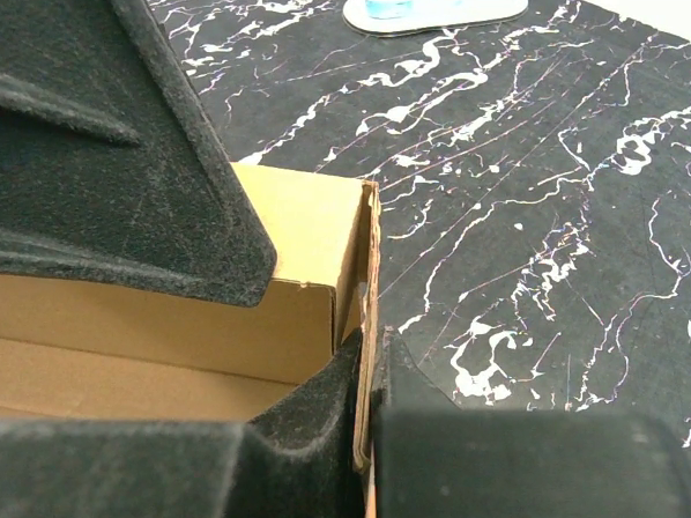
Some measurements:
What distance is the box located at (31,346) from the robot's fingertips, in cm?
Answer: 14.6 cm
